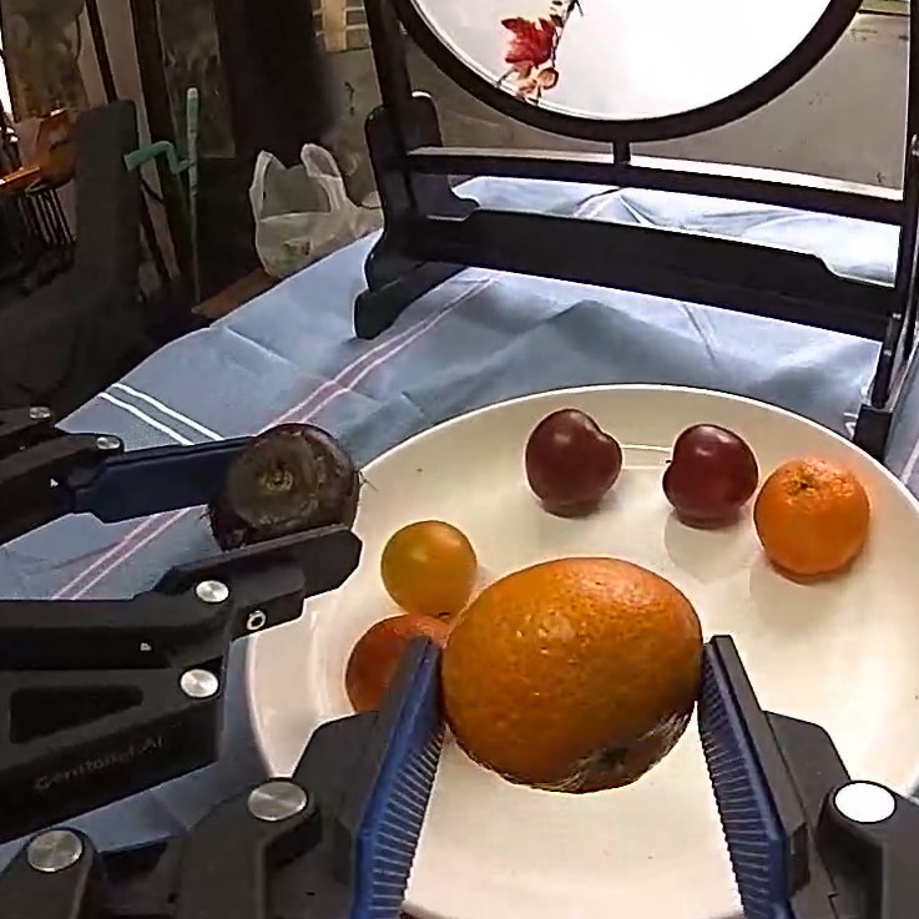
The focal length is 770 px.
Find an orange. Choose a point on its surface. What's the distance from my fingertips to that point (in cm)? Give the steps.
Where the fingertips would meet: at (580, 673), depth ≈ 12.9 cm
Orange: at (814, 510), depth ≈ 27.5 cm
Forward = object depth - fingertip depth = 27.5 - 12.9 = 14.6 cm
Right of the fingertips ≈ 8.8 cm
Down from the fingertips ≈ -1.8 cm
Distance = √(forward² + right² + down²) = √(14.6² + 8.8² + (-1.8)²) = 17.1 cm
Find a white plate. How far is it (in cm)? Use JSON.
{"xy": [863, 651], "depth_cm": 25.7}
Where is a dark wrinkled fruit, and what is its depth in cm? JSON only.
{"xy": [294, 476], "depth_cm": 19.2}
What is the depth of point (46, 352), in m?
1.61
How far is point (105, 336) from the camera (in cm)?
172.5
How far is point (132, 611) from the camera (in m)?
0.13
